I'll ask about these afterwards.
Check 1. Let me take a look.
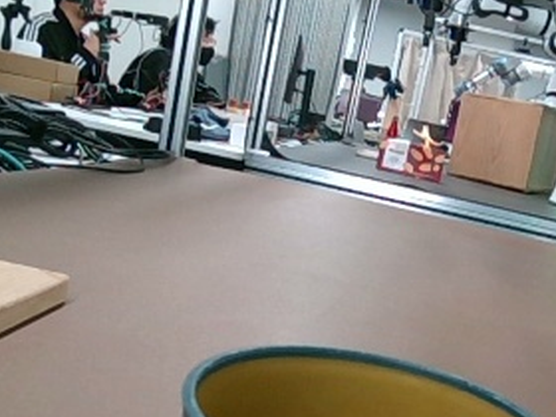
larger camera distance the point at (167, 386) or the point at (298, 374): point at (167, 386)
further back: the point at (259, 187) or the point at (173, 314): point at (259, 187)
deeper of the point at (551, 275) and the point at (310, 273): point at (551, 275)
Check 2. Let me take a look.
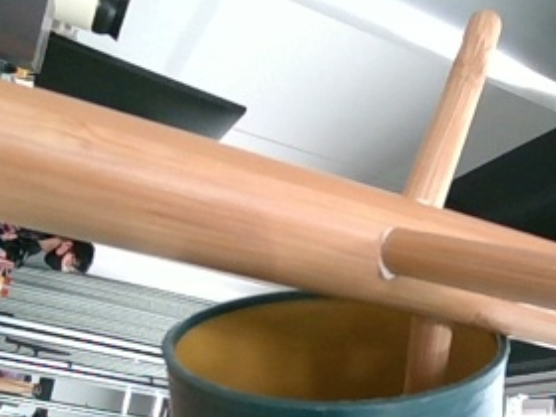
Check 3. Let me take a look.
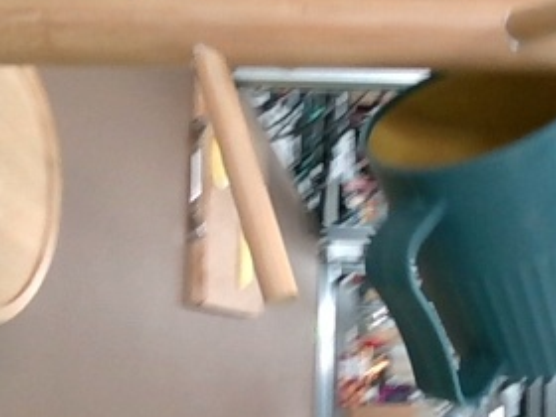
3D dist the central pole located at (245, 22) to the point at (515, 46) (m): 0.077
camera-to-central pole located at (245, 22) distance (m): 0.231
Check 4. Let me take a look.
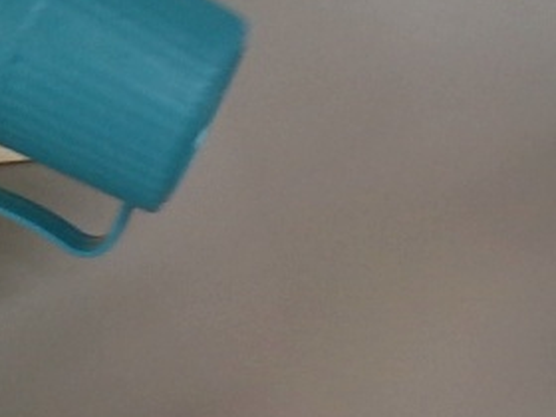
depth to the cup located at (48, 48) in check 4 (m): 0.243
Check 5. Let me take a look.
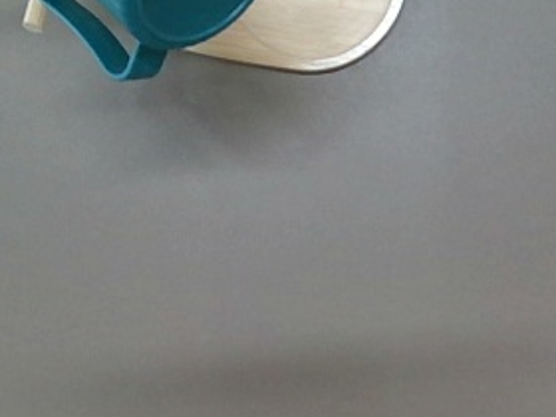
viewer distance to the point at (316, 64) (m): 0.553
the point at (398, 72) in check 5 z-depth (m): 0.557
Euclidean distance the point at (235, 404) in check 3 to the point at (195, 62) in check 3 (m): 0.810
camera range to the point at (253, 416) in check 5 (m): 0.577
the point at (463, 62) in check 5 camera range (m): 0.554
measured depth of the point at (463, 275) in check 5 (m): 0.561
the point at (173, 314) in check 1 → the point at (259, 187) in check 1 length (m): 0.861
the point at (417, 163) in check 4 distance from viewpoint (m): 0.649
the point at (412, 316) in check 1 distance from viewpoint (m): 0.644
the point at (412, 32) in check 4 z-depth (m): 0.644
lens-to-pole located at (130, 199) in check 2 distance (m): 0.140
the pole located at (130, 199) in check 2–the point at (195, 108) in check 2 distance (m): 1.141
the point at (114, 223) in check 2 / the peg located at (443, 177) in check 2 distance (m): 0.083
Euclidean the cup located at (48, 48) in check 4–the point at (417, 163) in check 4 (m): 0.446
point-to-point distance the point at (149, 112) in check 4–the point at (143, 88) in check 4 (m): 0.007
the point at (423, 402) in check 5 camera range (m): 0.567
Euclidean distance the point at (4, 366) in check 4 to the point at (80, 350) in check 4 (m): 0.046
